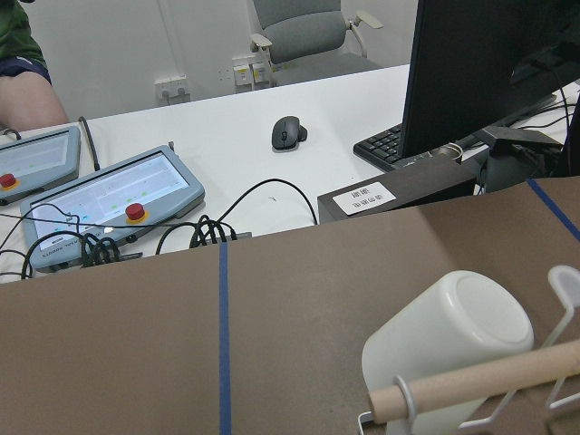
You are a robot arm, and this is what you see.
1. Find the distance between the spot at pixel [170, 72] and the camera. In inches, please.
88.2 inches
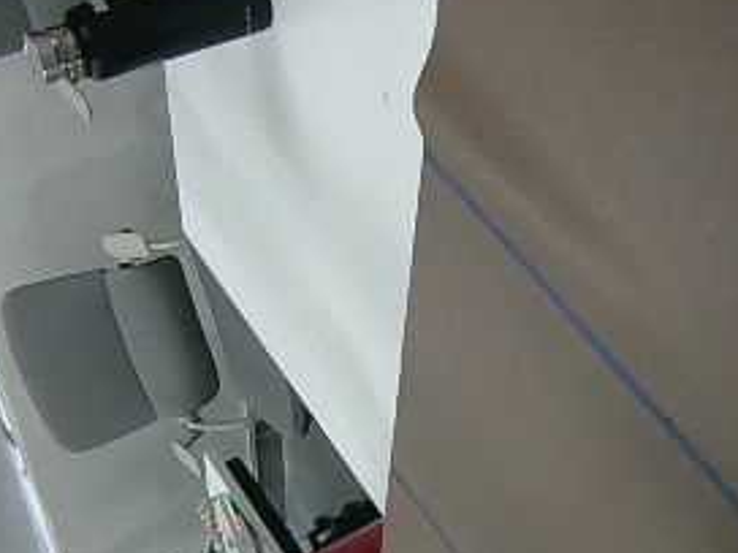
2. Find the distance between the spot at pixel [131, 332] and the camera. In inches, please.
122.5 inches
